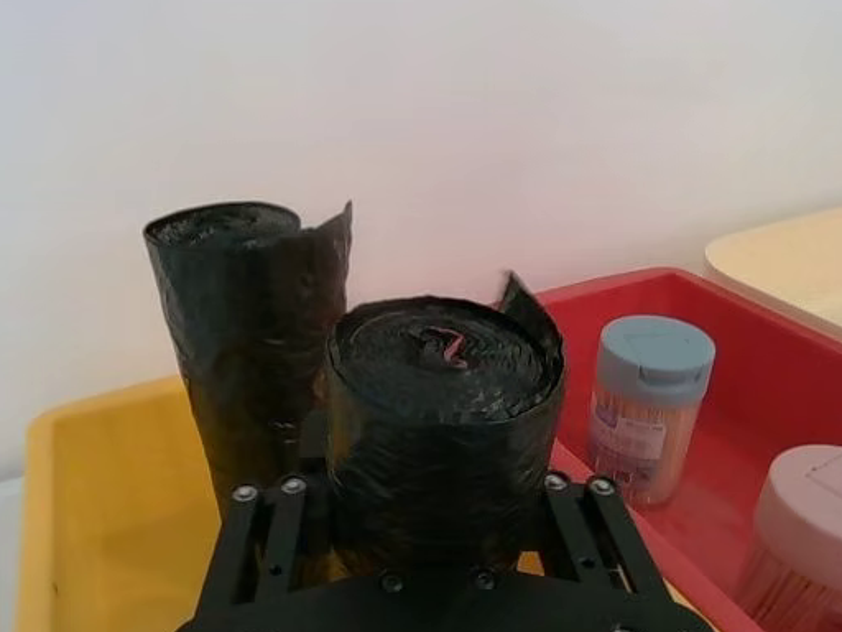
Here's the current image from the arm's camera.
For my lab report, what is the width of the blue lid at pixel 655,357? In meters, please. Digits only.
0.049
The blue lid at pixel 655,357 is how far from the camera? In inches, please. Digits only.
11.2
